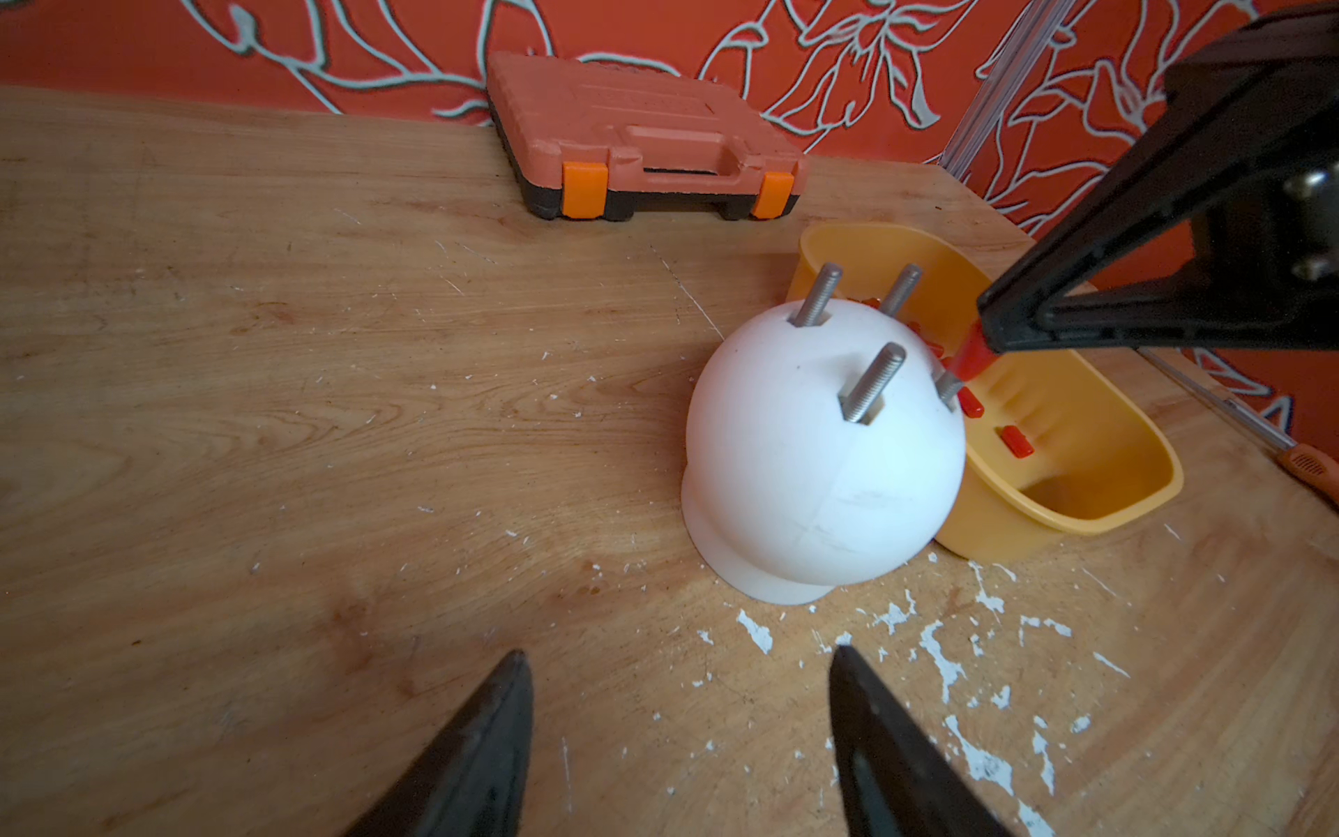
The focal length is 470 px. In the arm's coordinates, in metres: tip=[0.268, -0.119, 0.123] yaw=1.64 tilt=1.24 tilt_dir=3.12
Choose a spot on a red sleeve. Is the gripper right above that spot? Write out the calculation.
Red sleeve: pixel (971, 354)
Going straight down, the gripper lands at: (611, 763)
Offset right in the image ≈ 0.099 m
Offset up in the image ≈ 0.093 m
Image right, in the arm's axes = (cos(yaw), sin(yaw)) = (cos(1.64), sin(1.64)) = (-0.069, 0.998)
Image up, in the arm's axes = (-sin(yaw), cos(yaw)) = (-0.998, -0.069)
Move = offset right × image right + offset up × image up = 0.099 × (-0.069, 0.998) + 0.093 × (-0.998, -0.069) = (-0.100, 0.092) m
New position = tip + move = (0.268, -0.119) + (-0.100, 0.092) = (0.168, -0.027) m
Length of the move = √((-0.100)² + 0.092²) = 0.136 m
Lined up (within 0.02 m)? 0.136 ≥ 0.02, so no
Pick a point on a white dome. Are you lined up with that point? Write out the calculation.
White dome: pixel (818, 471)
Going straight down, the gripper lands at: (611, 763)
Offset right in the image ≈ 0.052 m
Offset up in the image ≈ 0.065 m
Image right, in the arm's axes = (cos(yaw), sin(yaw)) = (cos(1.64), sin(1.64)) = (-0.069, 0.998)
Image up, in the arm's axes = (-sin(yaw), cos(yaw)) = (-0.998, -0.069)
Move = offset right × image right + offset up × image up = 0.052 × (-0.069, 0.998) + 0.065 × (-0.998, -0.069) = (-0.068, 0.047) m
New position = tip + move = (0.268, -0.119) + (-0.068, 0.047) = (0.200, -0.072) m
Length of the move = √((-0.068)² + 0.047²) = 0.083 m
Lined up (within 0.02 m)? 0.083 ≥ 0.02, so no
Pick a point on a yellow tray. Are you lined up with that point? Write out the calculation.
Yellow tray: pixel (1015, 532)
Going straight down, the gripper lands at: (611, 763)
Offset right in the image ≈ 0.185 m
Offset up in the image ≈ 0.086 m
Image right, in the arm's axes = (cos(yaw), sin(yaw)) = (cos(1.64), sin(1.64)) = (-0.069, 0.998)
Image up, in the arm's axes = (-sin(yaw), cos(yaw)) = (-0.998, -0.069)
Move = offset right × image right + offset up × image up = 0.185 × (-0.069, 0.998) + 0.086 × (-0.998, -0.069) = (-0.099, 0.179) m
New position = tip + move = (0.268, -0.119) + (-0.099, 0.179) = (0.169, 0.060) m
Length of the move = √((-0.099)² + 0.179²) = 0.205 m
Lined up (within 0.02 m)? 0.205 ≥ 0.02, so no
